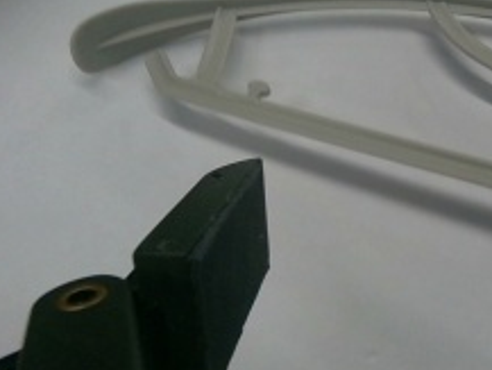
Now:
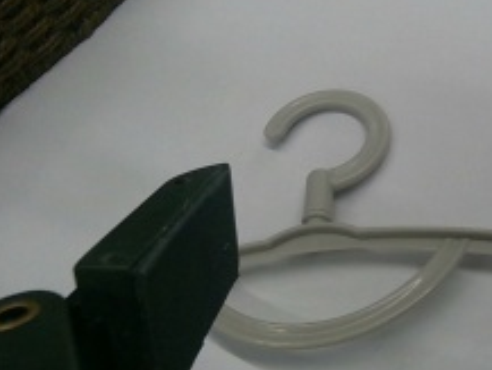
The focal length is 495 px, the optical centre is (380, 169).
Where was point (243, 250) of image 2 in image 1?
hidden
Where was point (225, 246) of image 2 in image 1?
on the gripper
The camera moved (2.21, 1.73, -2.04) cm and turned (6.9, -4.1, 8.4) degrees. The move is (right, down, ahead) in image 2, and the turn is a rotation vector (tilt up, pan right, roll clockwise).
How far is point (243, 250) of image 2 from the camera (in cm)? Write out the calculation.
In image 1: hidden, so can't triangulate
Depth ≈ 22.4 cm
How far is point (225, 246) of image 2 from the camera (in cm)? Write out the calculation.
In image 1: it moves with the camera, so can't triangulate
Depth ≈ 9.4 cm
